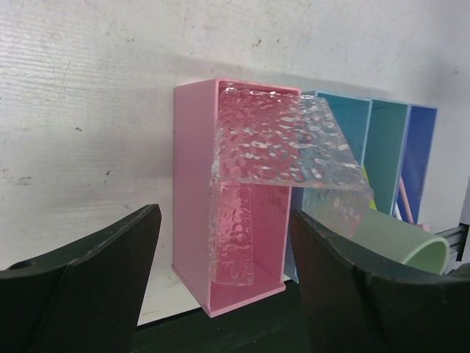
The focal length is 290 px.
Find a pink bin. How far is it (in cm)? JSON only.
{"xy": [211, 275], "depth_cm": 21.0}
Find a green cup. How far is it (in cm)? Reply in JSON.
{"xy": [399, 240], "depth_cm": 19.4}
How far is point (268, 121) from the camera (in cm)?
18.7
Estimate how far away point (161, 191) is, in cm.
24.9
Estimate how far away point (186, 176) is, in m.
0.227
